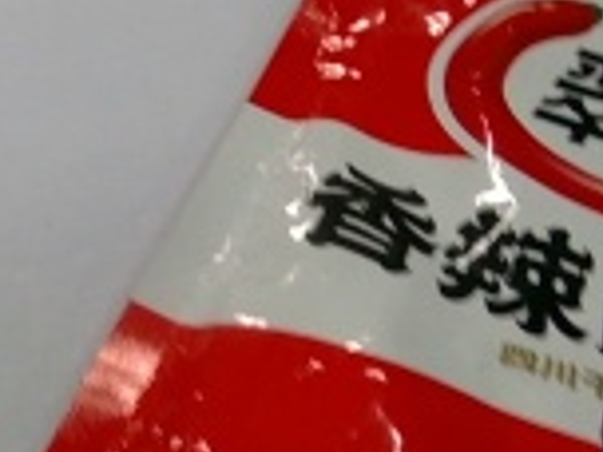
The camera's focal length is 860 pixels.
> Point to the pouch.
(x=450, y=438)
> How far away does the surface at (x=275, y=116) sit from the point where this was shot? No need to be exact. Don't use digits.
Nineteen centimetres
